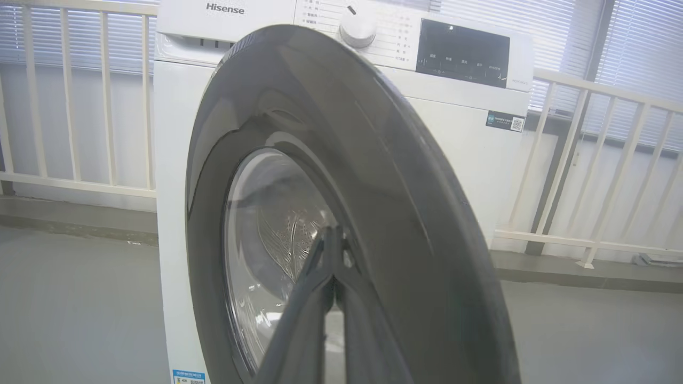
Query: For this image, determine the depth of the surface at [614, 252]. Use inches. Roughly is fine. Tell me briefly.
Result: In this image, the depth of the surface at [614, 252] is roughly 49 in.
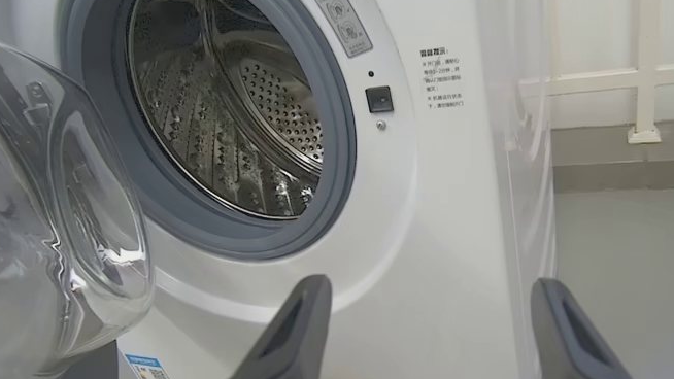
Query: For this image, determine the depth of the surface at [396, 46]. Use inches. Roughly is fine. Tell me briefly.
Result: In this image, the depth of the surface at [396, 46] is roughly 15 in.
